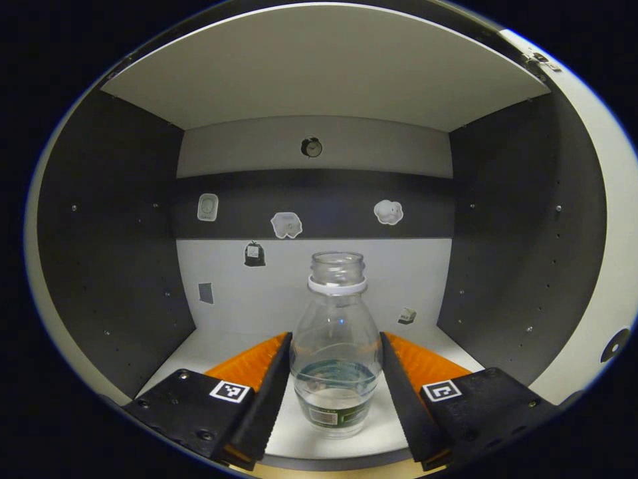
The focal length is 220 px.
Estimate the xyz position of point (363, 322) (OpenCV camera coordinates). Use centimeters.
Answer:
(2.6, 5.6, 11.6)

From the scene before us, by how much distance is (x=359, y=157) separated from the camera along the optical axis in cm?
29.7

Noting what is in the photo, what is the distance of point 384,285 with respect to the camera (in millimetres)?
317

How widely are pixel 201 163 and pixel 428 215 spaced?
0.384 metres

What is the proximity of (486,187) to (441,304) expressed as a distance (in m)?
0.243

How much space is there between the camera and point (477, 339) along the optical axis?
210 mm

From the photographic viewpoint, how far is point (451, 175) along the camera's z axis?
0.982ft

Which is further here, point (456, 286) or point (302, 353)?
point (456, 286)

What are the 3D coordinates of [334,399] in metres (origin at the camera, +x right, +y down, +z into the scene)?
(0.008, 0.124, 0.106)

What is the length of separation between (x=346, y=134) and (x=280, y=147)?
10.5 centimetres

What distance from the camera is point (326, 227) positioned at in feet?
1.010

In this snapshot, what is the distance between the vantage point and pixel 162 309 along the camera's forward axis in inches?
9.80

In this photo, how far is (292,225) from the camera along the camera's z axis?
1.009 ft

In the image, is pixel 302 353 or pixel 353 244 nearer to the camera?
pixel 302 353

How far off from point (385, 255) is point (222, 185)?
0.280 metres

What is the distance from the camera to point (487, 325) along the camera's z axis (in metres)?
0.198

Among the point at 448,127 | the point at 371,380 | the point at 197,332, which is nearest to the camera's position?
the point at 371,380

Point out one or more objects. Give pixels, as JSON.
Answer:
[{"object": "clear bottle", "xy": [335, 345]}]
